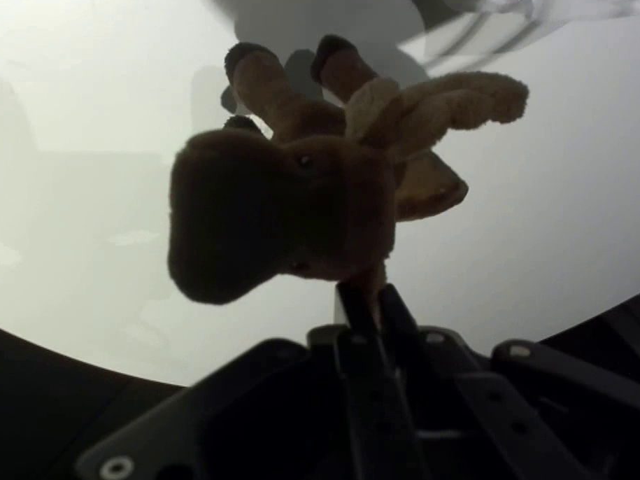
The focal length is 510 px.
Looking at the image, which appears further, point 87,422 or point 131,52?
point 87,422

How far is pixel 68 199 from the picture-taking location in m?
0.372

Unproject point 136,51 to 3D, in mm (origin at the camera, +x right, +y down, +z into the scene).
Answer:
(-117, -120, 319)

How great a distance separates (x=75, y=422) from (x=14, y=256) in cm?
154.4

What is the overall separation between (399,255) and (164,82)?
0.280 meters

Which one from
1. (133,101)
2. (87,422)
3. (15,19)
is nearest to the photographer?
(15,19)

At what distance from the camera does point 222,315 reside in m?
0.500

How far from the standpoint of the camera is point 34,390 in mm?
1523

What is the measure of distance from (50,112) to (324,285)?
290mm

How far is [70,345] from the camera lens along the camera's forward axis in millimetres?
473

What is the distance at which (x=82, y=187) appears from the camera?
1.209 ft

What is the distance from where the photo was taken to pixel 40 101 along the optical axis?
0.321 metres

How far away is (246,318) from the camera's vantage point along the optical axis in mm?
514

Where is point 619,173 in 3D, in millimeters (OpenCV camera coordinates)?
(289, -64, 527)

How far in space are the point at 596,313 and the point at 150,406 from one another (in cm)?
148.3

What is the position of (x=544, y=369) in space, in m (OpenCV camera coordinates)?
(0.049, 0.029, 0.117)

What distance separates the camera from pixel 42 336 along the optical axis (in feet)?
1.494

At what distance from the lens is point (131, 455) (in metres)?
0.085

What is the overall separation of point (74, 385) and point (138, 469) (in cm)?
170.9

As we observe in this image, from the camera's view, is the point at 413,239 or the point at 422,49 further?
the point at 413,239

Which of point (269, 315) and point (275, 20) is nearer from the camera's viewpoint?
point (275, 20)

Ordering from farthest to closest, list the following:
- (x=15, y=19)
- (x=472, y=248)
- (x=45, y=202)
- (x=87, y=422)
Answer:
(x=87, y=422) > (x=472, y=248) > (x=45, y=202) > (x=15, y=19)

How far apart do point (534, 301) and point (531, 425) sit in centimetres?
59.1
